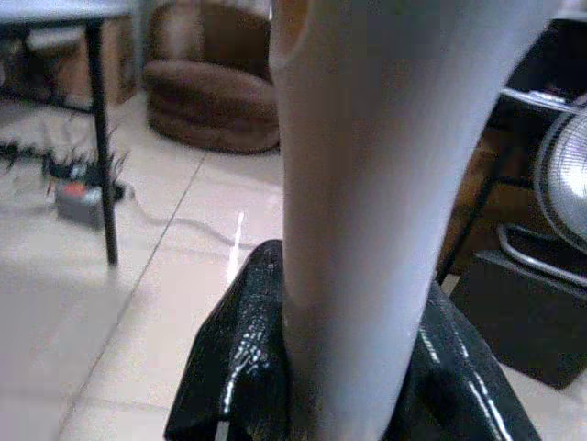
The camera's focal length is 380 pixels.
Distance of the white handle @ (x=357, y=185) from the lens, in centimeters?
5.0 cm
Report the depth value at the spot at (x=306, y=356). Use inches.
2.2 in
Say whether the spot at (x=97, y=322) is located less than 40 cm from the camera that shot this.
no
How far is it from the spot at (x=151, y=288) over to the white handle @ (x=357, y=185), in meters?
1.002 m
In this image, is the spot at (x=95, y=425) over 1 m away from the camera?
no
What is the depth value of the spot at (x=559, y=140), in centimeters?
84.9 cm
